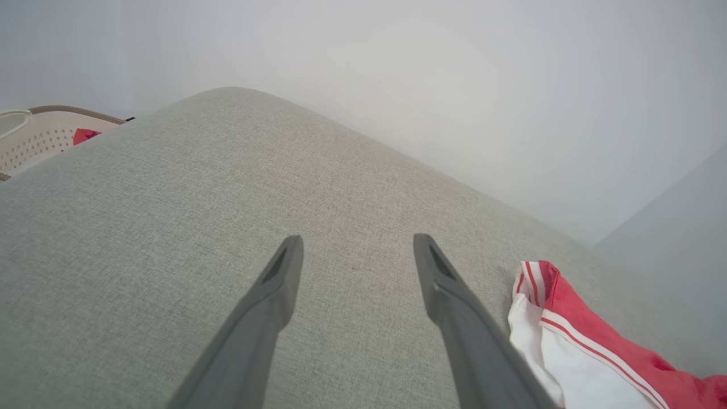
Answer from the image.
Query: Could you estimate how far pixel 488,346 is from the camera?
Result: 0.060 meters.
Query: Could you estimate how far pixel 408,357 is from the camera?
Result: 0.223 meters.
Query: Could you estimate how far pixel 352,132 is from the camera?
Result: 0.464 meters.
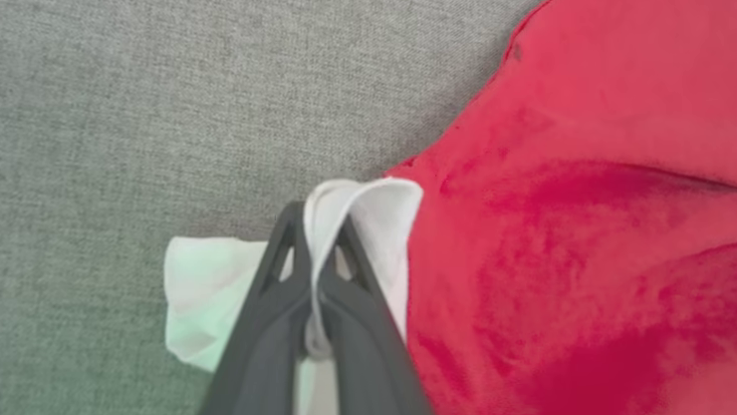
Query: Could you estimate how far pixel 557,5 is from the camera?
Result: 0.174 meters.
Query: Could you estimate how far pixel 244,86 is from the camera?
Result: 0.132 meters.
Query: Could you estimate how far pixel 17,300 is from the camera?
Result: 0.108 meters.
